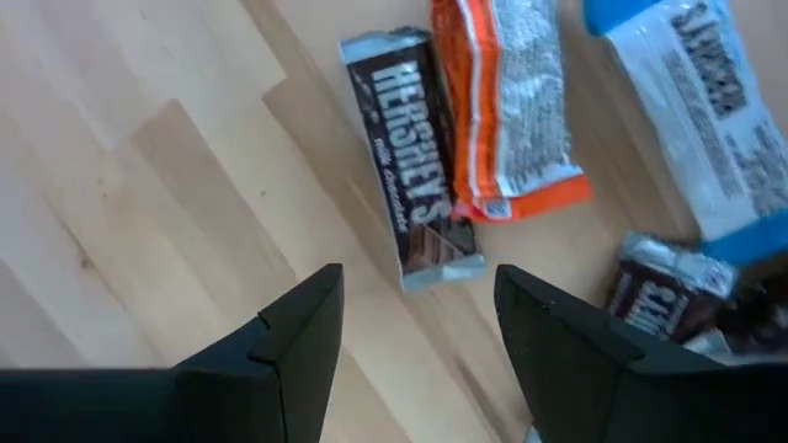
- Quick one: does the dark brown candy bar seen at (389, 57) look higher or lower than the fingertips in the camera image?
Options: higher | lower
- higher
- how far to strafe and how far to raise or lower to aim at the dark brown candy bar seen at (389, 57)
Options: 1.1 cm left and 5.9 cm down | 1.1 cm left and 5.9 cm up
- 1.1 cm left and 5.9 cm up
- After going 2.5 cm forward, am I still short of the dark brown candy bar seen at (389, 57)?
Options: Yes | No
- Yes
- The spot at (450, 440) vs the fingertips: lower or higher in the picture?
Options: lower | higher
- lower
